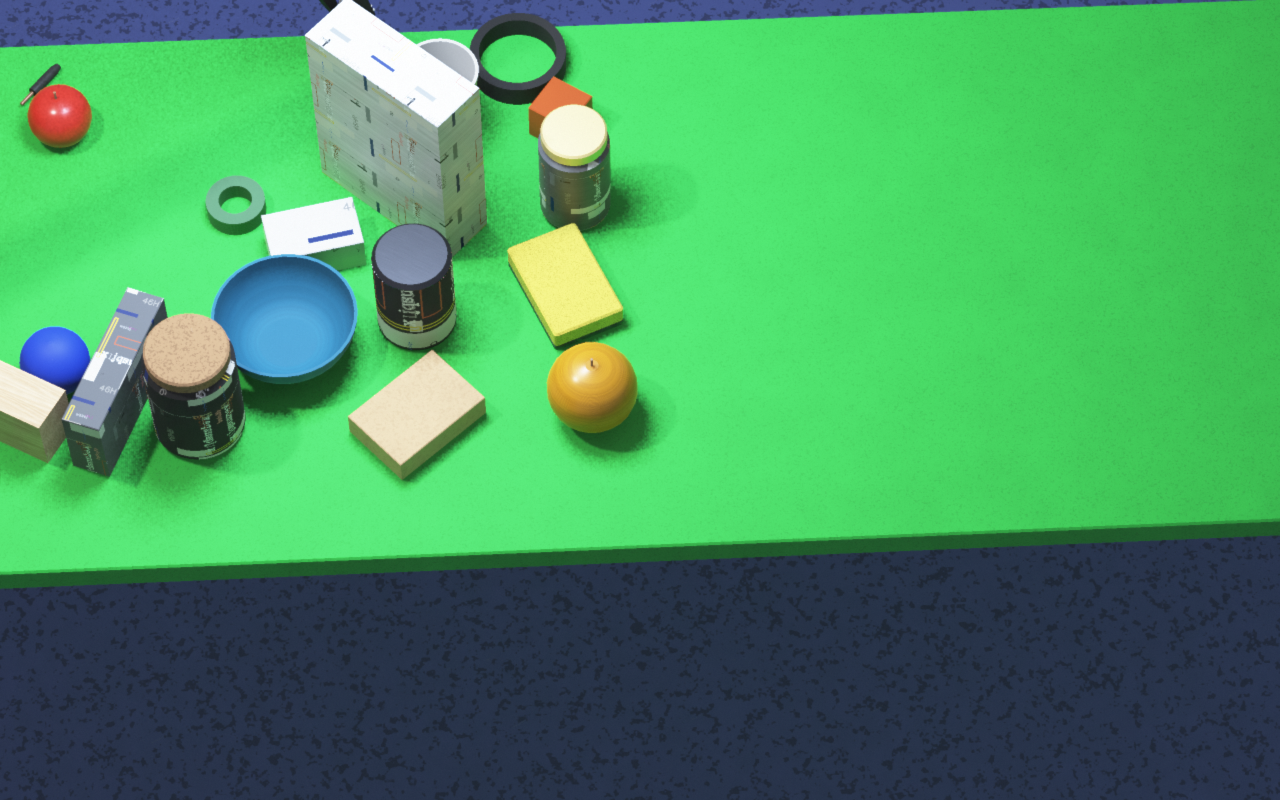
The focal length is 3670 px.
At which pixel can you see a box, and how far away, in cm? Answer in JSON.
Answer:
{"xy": [397, 125], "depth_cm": 334.6}

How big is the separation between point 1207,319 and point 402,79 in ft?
2.589

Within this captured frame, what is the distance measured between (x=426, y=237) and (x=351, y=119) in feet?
0.458

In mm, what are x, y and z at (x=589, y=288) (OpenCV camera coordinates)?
(-47, -104, 3431)

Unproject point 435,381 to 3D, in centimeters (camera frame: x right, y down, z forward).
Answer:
(-18.8, -1.7, 337.6)

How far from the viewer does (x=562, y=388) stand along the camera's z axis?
3329mm

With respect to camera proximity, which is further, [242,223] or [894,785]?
[894,785]

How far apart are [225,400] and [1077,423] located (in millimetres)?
782

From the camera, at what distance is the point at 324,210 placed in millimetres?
3462

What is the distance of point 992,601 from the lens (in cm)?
405.8

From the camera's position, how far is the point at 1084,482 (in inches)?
132.03

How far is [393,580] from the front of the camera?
407.0cm

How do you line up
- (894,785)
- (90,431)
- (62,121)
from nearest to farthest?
(90,431) < (62,121) < (894,785)

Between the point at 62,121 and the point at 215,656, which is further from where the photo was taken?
the point at 215,656

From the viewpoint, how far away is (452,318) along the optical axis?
341.8 cm

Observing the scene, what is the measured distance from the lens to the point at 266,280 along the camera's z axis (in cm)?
343.4

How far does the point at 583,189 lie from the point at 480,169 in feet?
0.324

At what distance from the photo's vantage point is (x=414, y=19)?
4.479 metres
